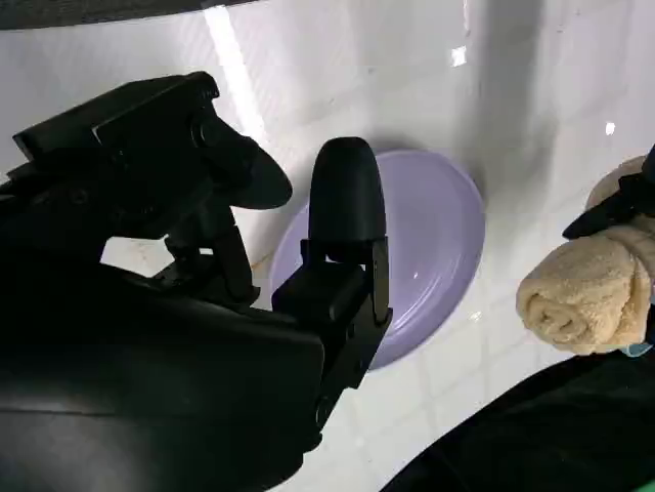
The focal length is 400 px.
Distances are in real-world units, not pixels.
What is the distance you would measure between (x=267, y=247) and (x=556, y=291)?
19.5cm

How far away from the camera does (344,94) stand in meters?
0.271

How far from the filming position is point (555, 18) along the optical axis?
31.6 cm

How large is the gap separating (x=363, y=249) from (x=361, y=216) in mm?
10

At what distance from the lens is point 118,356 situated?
6.3 cm

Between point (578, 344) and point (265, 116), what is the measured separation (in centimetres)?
25.7

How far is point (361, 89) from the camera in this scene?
0.274 metres

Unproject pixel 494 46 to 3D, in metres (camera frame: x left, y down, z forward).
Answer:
(-0.128, -0.151, 0.304)

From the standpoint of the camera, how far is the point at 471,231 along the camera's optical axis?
0.349 m

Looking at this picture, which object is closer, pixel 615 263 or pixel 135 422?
pixel 135 422

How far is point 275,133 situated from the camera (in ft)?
0.863

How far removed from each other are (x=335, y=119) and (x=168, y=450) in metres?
0.242

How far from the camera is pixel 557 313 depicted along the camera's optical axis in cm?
26.0

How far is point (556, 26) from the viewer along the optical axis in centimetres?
31.9

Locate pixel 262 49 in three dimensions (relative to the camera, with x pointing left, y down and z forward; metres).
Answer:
(0.039, -0.118, 0.241)

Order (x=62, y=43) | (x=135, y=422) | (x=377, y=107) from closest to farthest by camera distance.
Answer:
(x=135, y=422), (x=62, y=43), (x=377, y=107)

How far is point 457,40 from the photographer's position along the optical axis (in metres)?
0.289

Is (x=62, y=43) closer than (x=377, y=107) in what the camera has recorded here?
Yes

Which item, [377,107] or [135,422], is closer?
[135,422]

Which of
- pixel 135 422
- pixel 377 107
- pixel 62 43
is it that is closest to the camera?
pixel 135 422

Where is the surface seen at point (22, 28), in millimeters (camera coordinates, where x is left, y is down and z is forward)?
(149, -105, 194)

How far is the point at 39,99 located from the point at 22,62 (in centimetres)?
1.8

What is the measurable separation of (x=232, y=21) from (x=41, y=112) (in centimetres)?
11.5
